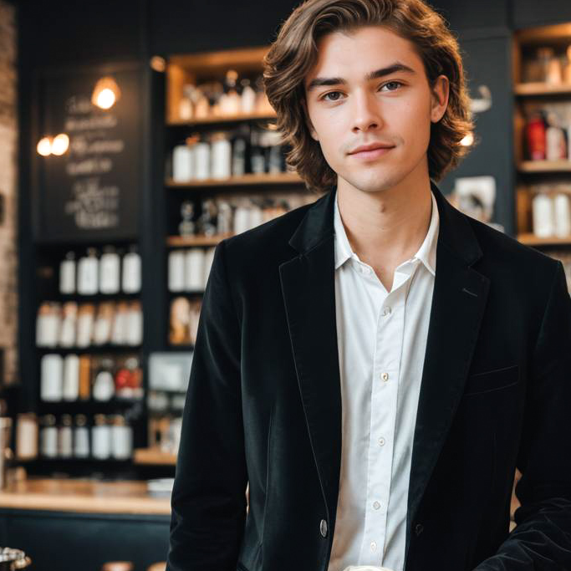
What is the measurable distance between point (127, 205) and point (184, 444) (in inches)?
181

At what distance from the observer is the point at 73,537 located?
3.63 m

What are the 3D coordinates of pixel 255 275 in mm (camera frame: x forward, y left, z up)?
(1464, 46, 15)

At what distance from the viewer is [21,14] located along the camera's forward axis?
617 centimetres

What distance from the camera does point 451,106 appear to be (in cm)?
161

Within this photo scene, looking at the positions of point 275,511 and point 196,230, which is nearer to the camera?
point 275,511

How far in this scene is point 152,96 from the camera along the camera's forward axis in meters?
5.81

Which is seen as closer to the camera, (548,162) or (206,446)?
(206,446)

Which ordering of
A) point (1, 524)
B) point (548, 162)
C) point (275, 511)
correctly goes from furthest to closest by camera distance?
point (548, 162) → point (1, 524) → point (275, 511)

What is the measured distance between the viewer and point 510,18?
17.2 feet

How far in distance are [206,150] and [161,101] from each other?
0.40 meters

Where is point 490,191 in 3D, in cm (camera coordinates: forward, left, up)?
(523, -111, 51)

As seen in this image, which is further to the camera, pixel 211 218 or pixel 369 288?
pixel 211 218

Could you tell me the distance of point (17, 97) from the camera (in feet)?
20.2

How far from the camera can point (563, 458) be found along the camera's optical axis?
55.2 inches

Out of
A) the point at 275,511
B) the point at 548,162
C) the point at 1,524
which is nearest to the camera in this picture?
the point at 275,511

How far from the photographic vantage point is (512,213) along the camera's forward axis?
518 cm

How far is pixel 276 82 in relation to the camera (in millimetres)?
1531

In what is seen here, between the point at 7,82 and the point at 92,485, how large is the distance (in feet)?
10.1

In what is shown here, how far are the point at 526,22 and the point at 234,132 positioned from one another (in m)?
1.87

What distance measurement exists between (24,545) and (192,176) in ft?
9.09

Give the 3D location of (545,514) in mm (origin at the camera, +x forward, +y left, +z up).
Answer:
(1391, -379, -334)

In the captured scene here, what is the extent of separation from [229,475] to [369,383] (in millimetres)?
255
